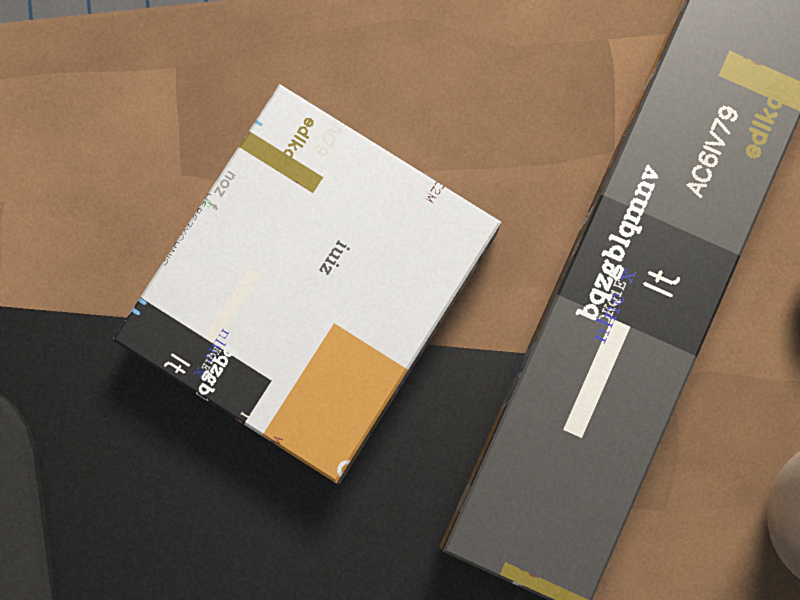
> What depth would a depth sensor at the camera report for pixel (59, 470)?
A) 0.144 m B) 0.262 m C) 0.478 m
C) 0.478 m
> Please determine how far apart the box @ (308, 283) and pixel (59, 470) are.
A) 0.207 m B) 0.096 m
B) 0.096 m
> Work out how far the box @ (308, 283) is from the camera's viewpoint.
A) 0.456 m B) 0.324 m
A) 0.456 m
